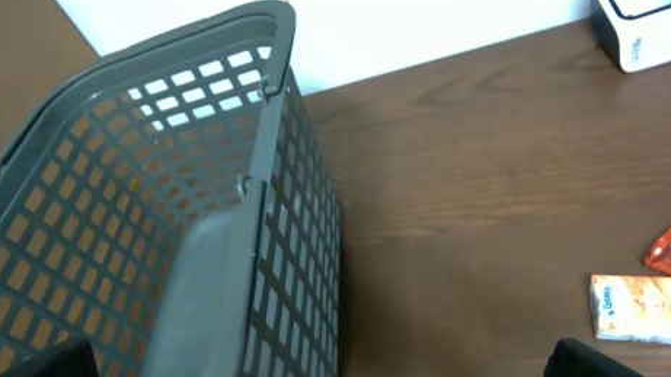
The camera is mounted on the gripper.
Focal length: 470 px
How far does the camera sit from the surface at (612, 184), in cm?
51.4 centimeters.
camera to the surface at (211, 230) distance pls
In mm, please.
634 millimeters.
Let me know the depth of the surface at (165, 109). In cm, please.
53.1 centimeters.
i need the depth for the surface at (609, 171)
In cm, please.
52.6 centimeters.
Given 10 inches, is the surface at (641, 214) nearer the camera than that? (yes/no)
No.
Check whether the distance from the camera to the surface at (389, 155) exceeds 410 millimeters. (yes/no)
Yes.
